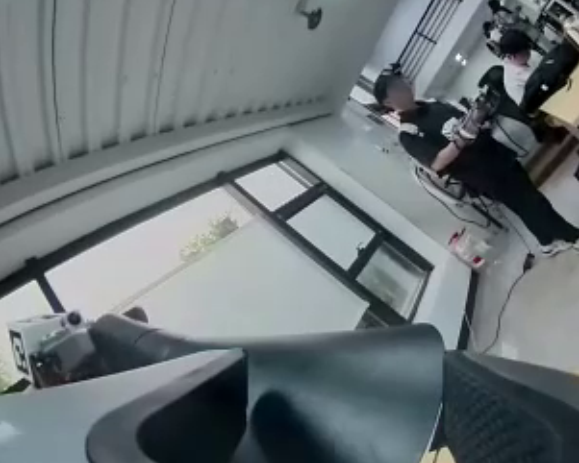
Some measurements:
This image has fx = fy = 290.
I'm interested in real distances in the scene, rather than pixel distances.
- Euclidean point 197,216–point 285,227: 0.75 m
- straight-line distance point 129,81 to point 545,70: 2.48 m
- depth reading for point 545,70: 1.03 m
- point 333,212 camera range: 2.97 m
